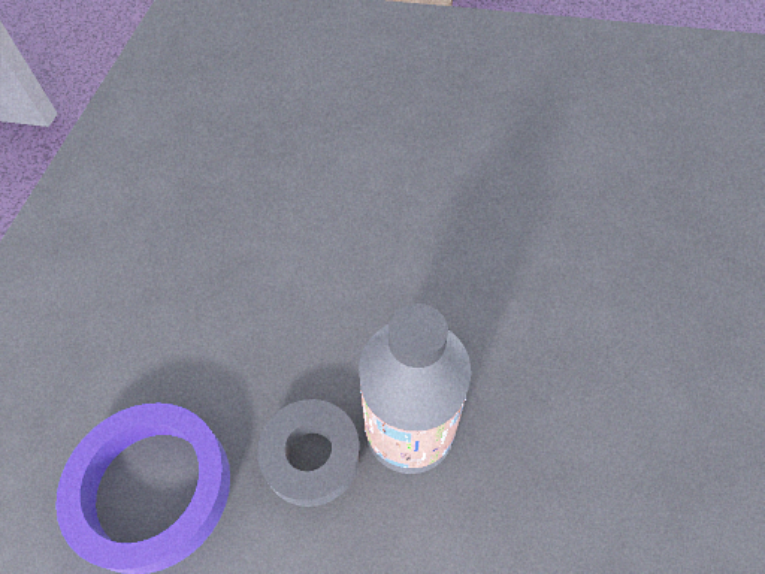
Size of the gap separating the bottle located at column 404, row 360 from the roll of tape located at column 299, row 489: 0.2 inches
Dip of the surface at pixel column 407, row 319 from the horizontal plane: 0 degrees
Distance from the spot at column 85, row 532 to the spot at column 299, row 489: 5.2 inches
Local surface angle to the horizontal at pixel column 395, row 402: 58 degrees
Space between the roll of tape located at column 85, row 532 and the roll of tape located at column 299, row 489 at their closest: 0.9 inches
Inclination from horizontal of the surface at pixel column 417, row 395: 58 degrees
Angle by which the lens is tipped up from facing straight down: 32 degrees
